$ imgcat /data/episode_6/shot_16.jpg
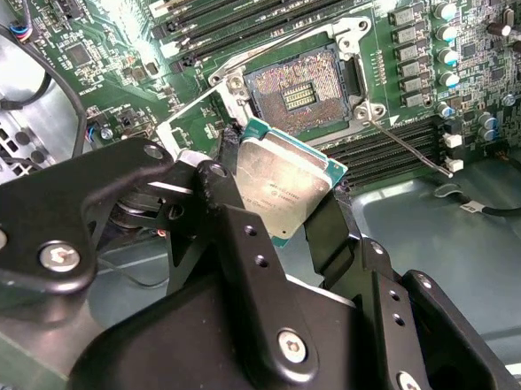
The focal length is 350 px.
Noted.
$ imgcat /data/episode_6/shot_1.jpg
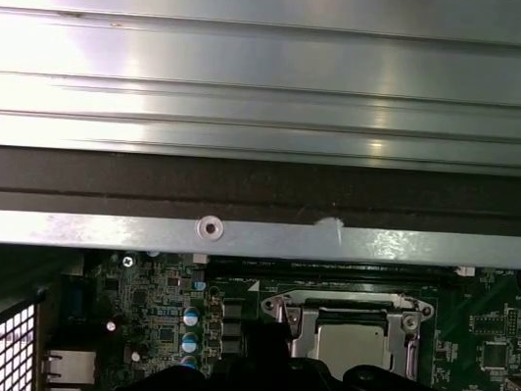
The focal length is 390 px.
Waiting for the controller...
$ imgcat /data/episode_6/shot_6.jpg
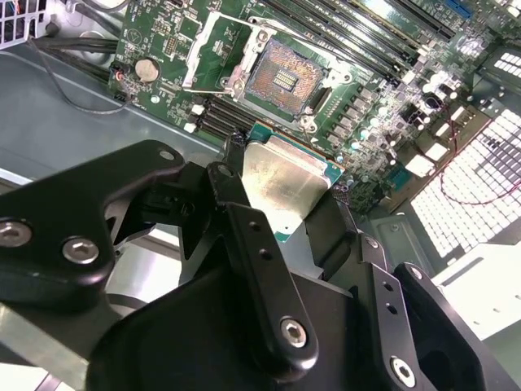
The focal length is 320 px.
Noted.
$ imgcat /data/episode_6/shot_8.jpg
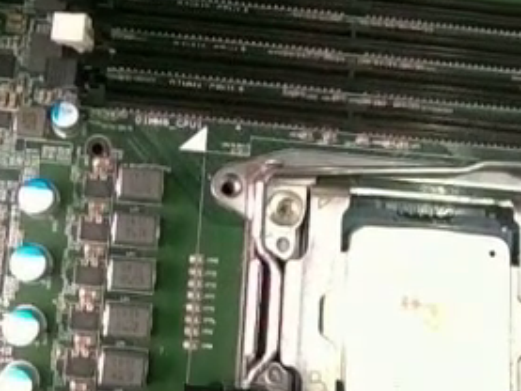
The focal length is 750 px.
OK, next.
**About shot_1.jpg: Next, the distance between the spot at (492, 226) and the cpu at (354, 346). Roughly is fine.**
17 centimeters.

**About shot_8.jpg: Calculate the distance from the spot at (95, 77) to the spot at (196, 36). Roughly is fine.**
3 centimeters.

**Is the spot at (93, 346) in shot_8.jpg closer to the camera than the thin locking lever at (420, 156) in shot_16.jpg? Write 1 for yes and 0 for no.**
1

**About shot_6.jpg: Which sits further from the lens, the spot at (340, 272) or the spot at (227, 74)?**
The spot at (227, 74).

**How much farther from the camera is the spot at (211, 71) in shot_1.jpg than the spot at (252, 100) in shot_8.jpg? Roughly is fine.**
6 centimeters.

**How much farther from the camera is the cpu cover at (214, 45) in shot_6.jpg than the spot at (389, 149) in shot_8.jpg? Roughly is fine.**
9 centimeters.

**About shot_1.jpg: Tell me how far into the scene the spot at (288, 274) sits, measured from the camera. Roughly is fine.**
23 centimeters.

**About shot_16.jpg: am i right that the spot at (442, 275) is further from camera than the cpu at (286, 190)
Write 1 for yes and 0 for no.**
1

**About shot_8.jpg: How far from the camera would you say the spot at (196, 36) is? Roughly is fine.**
18 centimeters.

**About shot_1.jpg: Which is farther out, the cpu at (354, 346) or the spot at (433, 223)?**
The cpu at (354, 346).

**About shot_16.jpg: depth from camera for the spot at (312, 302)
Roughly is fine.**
9 centimeters.

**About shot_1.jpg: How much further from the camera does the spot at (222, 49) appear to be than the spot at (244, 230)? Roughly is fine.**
17 centimeters.

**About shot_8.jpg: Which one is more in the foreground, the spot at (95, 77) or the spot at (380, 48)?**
The spot at (95, 77).

